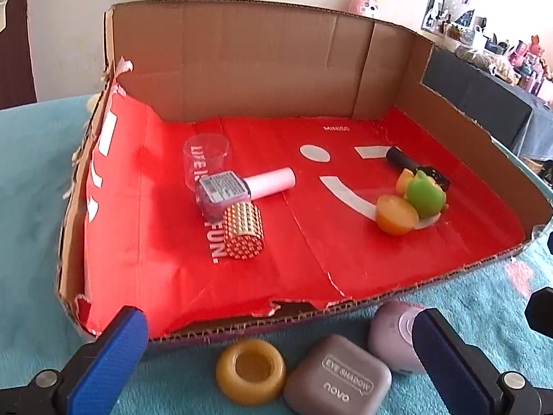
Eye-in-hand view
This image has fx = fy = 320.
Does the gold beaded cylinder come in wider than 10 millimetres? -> yes
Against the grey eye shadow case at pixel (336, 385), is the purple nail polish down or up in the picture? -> up
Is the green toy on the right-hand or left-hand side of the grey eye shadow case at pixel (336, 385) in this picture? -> right
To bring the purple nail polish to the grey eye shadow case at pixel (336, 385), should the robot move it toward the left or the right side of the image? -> right
